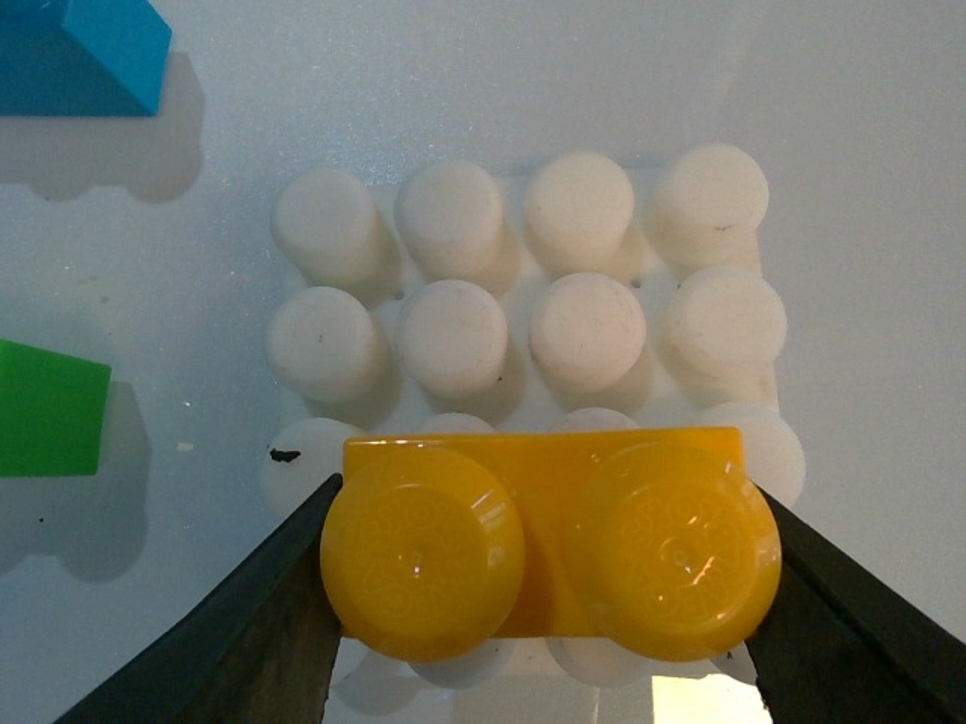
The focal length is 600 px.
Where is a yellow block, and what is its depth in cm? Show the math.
Location: (631, 536)
Opposite edges: (322, 544), (779, 544)
Span in pixels = 779 - 322 = 457 px
Physical span ~ 5.6 cm
Depth = focal length * physical span / span in pixels = 600 * 5.6 / 457 = 7.4 cm
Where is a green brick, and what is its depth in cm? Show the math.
Location: (52, 392)
Opposite edges: (55, 353), (55, 475)
Span in pixels = 475 - 353 = 122 px
Physical span ~ 3.0 cm
Depth = focal length * physical span / span in pixels = 600 * 3.0 / 122 = 14.8 cm
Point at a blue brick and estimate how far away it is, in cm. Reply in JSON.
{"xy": [76, 56], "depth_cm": 16.0}
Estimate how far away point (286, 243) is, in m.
0.144
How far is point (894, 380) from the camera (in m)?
0.156
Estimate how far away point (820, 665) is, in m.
0.074
